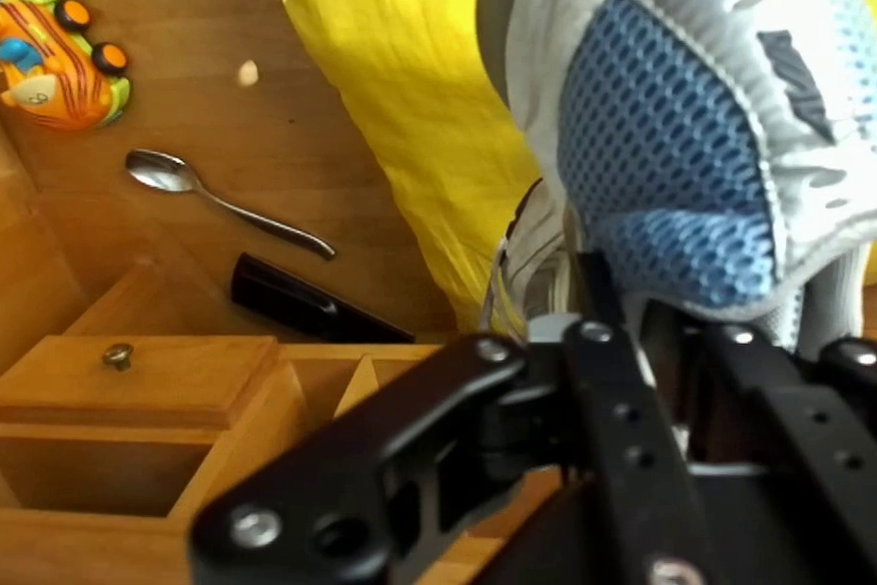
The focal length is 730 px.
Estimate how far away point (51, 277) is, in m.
0.740
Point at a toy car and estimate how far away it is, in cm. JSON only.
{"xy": [56, 60], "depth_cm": 59.6}
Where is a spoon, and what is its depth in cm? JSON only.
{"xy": [230, 204], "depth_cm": 69.4}
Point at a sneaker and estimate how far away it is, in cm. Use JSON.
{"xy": [672, 123], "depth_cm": 13.9}
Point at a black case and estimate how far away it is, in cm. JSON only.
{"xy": [311, 304], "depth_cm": 71.5}
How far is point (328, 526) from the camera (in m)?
0.085
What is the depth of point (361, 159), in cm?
65.2
